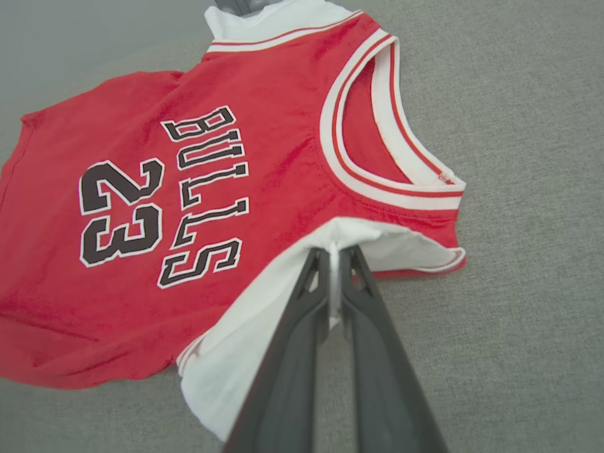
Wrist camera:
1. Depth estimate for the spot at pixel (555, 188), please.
18.5 cm
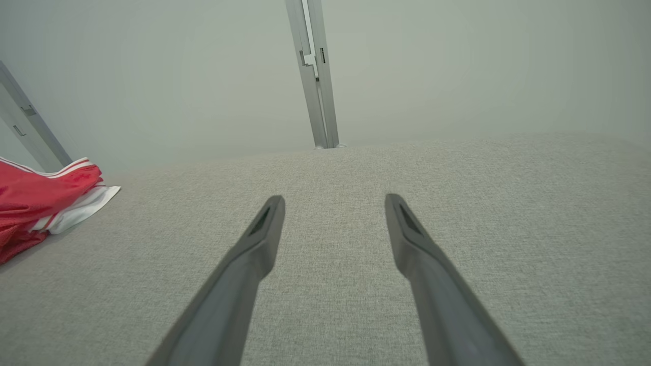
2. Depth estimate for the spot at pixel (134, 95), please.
75.3 cm
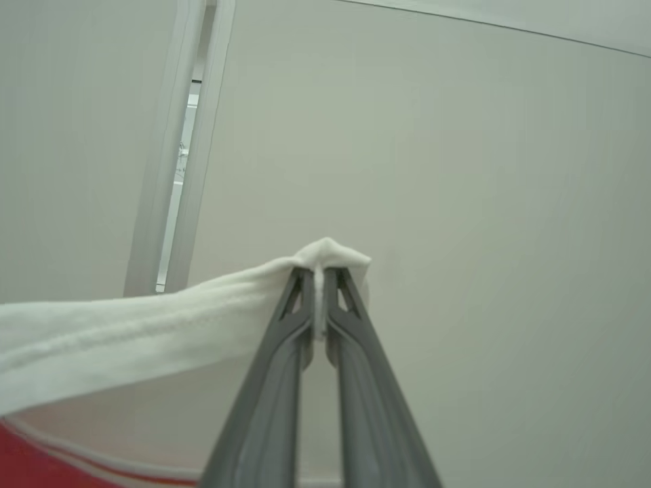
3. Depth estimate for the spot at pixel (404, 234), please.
49.3 cm
